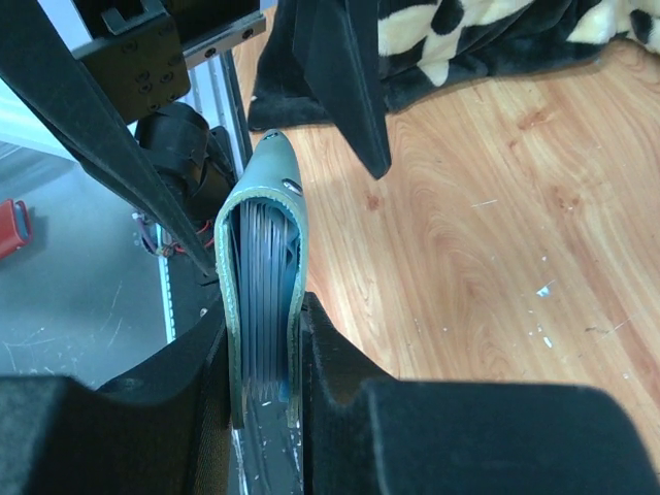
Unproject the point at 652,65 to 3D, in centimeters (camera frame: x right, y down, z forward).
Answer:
(28.7, -16.3, 42.2)

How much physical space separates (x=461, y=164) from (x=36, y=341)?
54.1 cm

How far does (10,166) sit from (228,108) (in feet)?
1.30

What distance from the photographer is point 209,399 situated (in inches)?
2.64

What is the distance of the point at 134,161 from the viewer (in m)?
0.14

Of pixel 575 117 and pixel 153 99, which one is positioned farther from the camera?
pixel 575 117

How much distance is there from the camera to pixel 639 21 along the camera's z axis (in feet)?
1.30

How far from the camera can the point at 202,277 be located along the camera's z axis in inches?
18.95

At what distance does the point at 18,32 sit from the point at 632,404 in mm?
416

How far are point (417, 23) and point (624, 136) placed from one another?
0.21m

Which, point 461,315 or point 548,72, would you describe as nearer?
point 461,315

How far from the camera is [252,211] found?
108mm

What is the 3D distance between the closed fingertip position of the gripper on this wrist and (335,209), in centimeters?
32.5

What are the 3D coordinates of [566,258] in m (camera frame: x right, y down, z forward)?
(0.196, 0.009, 0.387)

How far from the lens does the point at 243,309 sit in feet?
0.36

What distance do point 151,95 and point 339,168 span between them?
1.023 feet

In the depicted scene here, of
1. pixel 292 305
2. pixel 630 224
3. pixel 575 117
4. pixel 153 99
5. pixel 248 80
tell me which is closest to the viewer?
pixel 292 305

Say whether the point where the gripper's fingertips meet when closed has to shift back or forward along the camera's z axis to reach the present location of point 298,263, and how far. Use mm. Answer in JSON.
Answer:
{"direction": "back", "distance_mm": 36}

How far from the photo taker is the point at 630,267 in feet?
1.22

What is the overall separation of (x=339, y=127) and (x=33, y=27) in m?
0.13

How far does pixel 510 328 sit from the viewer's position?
15.02 inches

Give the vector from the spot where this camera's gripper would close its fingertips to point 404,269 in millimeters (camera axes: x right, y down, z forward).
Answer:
(89, 2, 276)

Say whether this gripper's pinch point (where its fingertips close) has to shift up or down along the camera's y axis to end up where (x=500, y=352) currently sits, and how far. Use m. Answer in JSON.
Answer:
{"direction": "down", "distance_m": 0.067}

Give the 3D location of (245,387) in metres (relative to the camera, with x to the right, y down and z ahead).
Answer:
(-0.021, 0.035, 0.111)

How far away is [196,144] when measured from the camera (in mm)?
402

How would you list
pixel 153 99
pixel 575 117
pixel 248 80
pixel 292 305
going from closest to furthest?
pixel 292 305
pixel 153 99
pixel 575 117
pixel 248 80

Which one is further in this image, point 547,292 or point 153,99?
point 547,292
